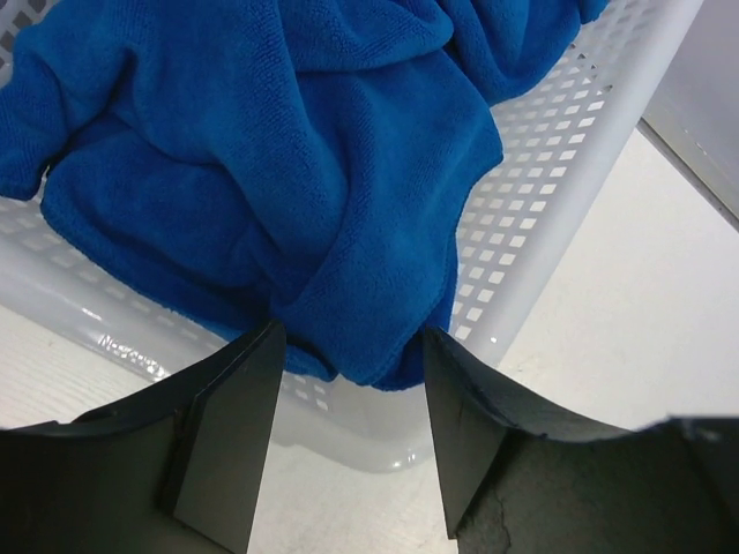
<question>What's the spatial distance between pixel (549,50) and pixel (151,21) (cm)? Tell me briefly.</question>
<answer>~20.3 centimeters</answer>
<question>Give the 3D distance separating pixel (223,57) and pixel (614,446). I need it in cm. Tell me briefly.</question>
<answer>Somewhere around 17.5 centimeters.</answer>
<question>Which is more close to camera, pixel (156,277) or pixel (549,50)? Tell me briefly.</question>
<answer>The nearer one is pixel (156,277).</answer>
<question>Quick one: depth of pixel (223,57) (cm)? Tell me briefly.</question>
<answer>About 16.5 centimeters from the camera.</answer>
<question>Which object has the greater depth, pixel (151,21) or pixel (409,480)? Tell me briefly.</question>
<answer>Pixel (409,480) sits farther back.</answer>
